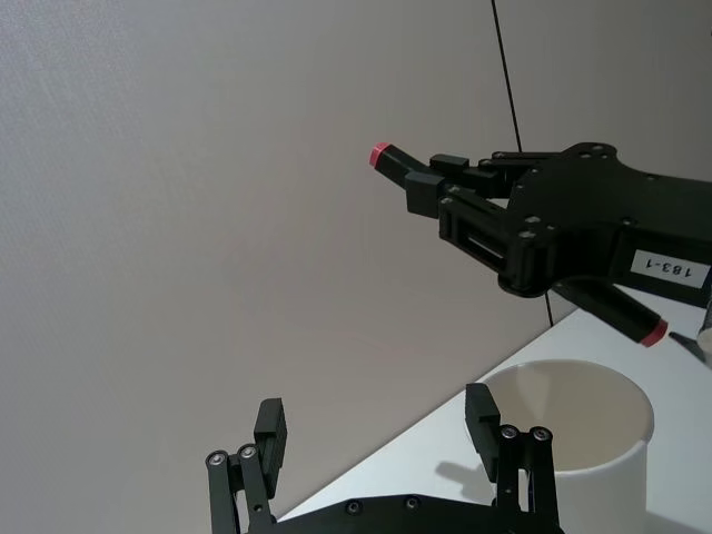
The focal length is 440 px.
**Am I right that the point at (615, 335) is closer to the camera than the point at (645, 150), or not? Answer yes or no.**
Yes

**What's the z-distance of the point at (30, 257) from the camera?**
0.257 meters

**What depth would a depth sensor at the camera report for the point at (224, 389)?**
0.325 meters

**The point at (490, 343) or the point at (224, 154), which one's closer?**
The point at (224, 154)

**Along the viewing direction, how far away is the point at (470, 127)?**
0.406 meters

